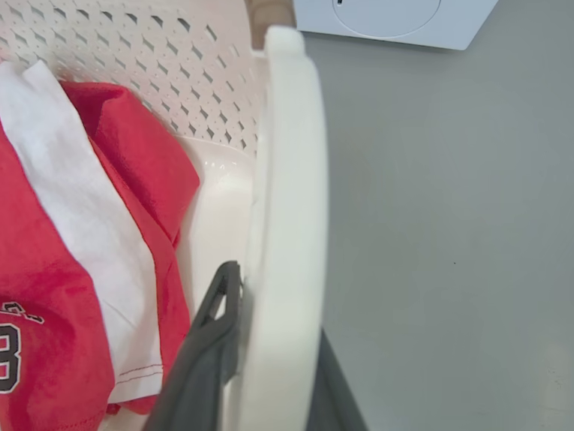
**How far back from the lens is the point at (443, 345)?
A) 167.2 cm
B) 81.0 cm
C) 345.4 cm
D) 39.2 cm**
D

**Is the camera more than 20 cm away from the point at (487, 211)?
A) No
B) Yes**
B

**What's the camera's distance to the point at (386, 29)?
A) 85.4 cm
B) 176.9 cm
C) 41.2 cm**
C

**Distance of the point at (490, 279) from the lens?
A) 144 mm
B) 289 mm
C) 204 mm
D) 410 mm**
D

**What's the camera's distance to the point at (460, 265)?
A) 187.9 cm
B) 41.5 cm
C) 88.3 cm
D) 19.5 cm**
B

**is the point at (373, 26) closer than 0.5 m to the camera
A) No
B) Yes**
B

